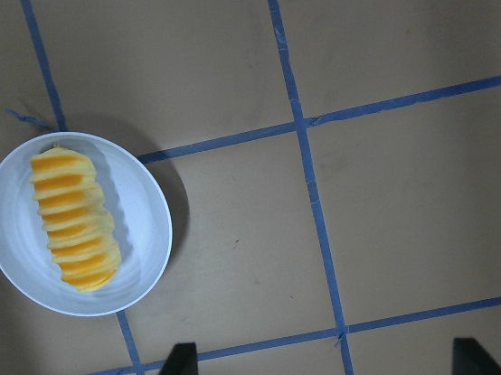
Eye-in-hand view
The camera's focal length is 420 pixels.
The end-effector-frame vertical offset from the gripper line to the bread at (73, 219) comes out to 0.8 cm up.
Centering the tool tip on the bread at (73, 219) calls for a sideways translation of 23.0 cm left.
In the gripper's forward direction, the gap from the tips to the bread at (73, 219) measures 26.2 cm.
